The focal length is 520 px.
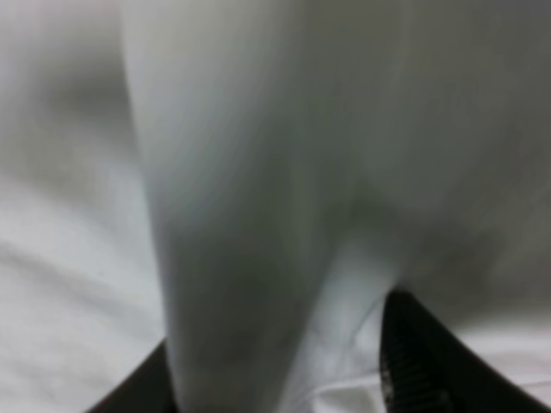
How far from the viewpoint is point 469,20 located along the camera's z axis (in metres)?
0.089

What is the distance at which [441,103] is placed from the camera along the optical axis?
0.314 feet

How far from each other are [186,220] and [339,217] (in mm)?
33

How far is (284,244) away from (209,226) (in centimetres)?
1.7

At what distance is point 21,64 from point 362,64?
0.063 m

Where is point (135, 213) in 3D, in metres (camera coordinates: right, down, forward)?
(-0.030, 0.002, 0.113)

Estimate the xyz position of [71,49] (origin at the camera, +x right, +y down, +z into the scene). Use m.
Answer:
(-0.037, -0.028, 0.096)

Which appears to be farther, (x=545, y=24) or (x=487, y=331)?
(x=487, y=331)

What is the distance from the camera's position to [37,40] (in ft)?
0.316

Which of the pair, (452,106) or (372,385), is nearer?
(452,106)

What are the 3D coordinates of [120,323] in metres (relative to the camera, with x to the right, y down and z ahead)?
(-0.038, 0.030, 0.130)

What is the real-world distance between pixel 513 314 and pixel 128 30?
100mm

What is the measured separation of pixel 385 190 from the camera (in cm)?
10.6

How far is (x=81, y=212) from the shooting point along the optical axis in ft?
0.375

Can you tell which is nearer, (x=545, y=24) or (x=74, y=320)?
(x=545, y=24)

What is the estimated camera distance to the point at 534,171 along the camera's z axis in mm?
101

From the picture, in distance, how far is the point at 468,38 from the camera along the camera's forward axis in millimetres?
90

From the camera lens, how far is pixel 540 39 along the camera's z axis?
3.53 inches

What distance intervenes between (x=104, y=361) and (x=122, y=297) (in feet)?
0.077

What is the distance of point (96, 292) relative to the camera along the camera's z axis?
0.412 feet

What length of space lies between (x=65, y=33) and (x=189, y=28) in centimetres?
2.3
